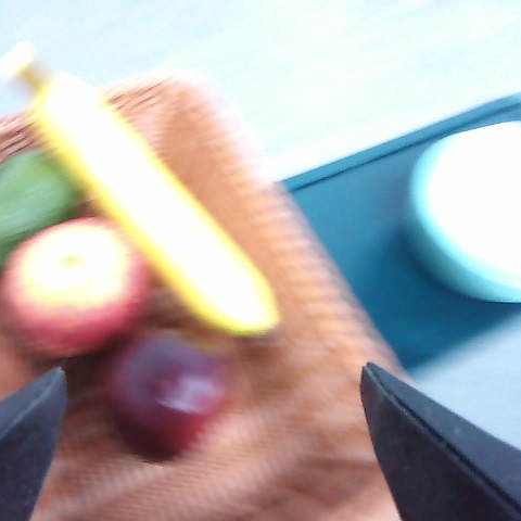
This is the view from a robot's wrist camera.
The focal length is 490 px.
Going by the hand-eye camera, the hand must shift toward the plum down.
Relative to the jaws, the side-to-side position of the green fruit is 11 cm left.
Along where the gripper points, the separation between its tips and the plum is 8 cm.
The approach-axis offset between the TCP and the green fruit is 16 cm.
